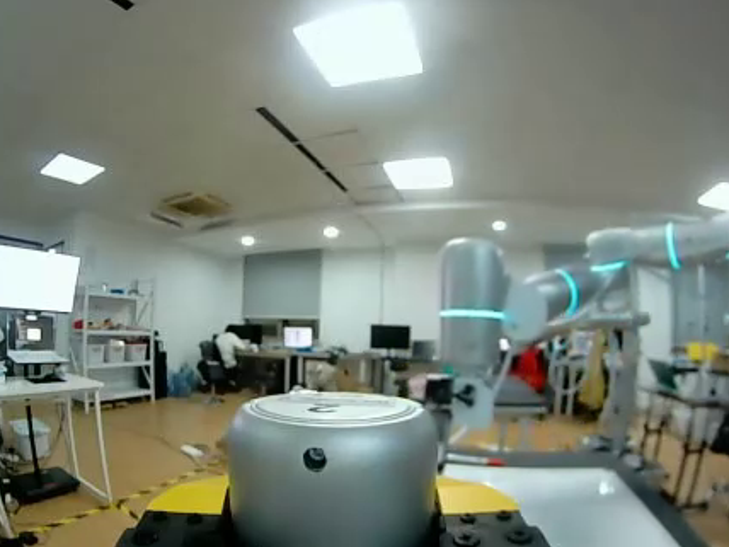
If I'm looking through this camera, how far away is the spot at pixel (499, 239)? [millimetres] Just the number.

4865

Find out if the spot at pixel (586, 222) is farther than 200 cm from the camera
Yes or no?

Yes.

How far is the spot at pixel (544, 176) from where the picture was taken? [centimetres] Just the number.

323.0

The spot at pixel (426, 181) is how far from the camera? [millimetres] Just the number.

3590

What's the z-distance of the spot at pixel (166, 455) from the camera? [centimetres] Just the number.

229.7

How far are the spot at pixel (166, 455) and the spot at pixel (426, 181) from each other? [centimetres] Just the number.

349.7

